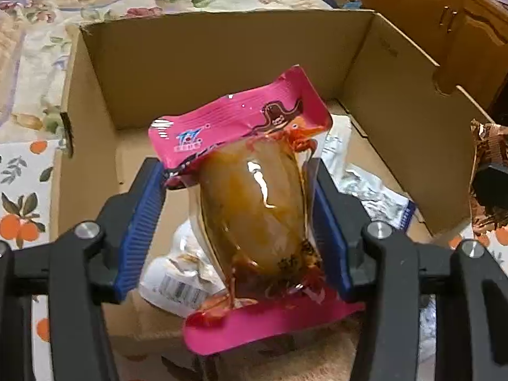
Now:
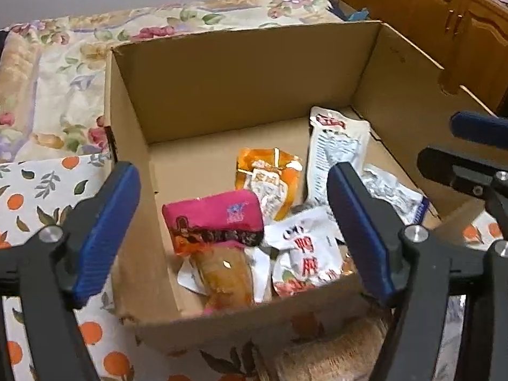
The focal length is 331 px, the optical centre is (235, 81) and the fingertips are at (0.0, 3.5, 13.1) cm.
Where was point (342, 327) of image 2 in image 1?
[314, 341]
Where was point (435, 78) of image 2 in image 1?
[429, 75]
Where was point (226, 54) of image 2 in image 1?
[207, 36]
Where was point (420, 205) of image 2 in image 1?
[405, 209]
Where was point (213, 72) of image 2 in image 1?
[188, 56]
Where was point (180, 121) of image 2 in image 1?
[152, 106]
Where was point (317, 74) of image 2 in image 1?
[302, 64]
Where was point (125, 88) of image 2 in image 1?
[93, 69]
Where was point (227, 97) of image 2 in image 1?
[202, 83]
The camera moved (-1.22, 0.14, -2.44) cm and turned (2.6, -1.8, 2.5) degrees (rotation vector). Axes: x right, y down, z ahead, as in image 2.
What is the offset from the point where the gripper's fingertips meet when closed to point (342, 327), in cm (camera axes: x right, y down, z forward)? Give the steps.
Match in image 1: (314, 341)
Lens distortion: large, but it mostly cancels out here
Without the rotation = (314, 341) rotated by (-2.6, 1.8, -2.5) degrees = (340, 365)
Shift in y = 365 - 327 = 38 px
Pixels from centre = 365 - 81 = 284 px
Depth = (focal length * move down - pixels from centre * move ahead) / shift = (331 * 0.14 - 284 * (-2.44)) / 38 = (46.34 - (-692.96)) / 38 = 739.3 / 38 = 19.5 cm
Right of the camera ≈ 8.3 cm
Down from the camera ≈ 19.2 cm
From the fingertips = (right, down, depth) - fingertips = (8.3, 19.2, 19.5) - (0.0, 3.5, 13.1) = (8.3, 15.7, 6.4) cm
If I closed now, would that point be between the fingertips? no
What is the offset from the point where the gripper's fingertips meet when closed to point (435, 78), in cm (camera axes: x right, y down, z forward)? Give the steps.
Match in image 1: (429, 75)
Lens distortion: too large to triangulate
Depth by eye ≈ 29.2 cm
Right of the camera ≈ 20.3 cm
Down from the camera ≈ -0.3 cm
From the fingertips = (right, down, depth) - fingertips = (20.3, -0.3, 29.2) - (0.0, 3.5, 13.1) = (20.3, -3.8, 16.1) cm
If I closed now, would that point be between the fingertips? no
